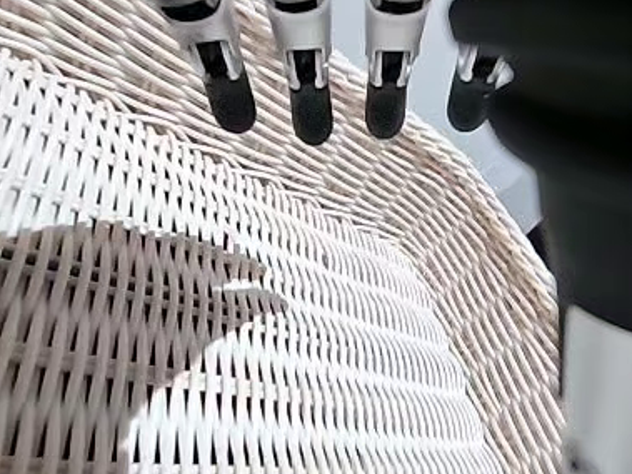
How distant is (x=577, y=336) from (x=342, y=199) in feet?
0.694

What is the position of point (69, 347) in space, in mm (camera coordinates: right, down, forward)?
(-62, 28, 131)

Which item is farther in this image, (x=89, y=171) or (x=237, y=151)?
(x=237, y=151)

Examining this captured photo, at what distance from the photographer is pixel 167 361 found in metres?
0.148

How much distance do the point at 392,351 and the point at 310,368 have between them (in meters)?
0.056

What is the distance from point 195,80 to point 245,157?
41mm

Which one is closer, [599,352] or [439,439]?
[599,352]

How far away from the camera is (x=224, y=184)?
8.98 inches

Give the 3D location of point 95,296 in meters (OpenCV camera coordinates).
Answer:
(-0.062, 0.017, 0.146)

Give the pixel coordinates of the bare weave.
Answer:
(25, 426)

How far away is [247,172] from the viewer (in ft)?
0.801

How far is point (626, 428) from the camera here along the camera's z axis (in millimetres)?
66

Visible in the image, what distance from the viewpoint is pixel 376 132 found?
0.529 feet

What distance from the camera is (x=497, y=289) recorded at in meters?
0.279

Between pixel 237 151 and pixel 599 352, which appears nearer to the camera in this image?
pixel 599 352

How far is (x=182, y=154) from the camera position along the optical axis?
22.0 cm

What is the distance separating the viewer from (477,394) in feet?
0.829

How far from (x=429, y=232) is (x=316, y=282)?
107 millimetres
